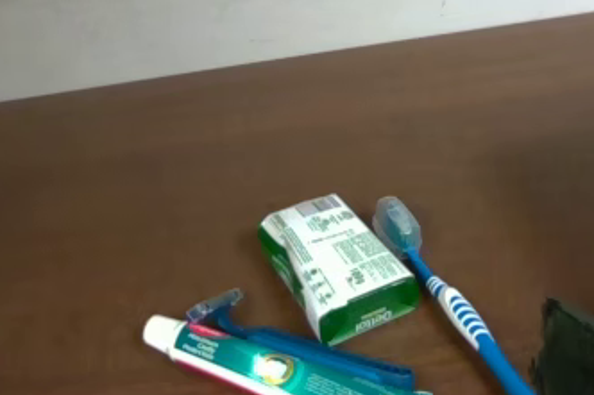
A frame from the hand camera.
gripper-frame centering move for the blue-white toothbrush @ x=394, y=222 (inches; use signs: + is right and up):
3.1, -4.9
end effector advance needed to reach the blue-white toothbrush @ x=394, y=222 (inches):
8.4
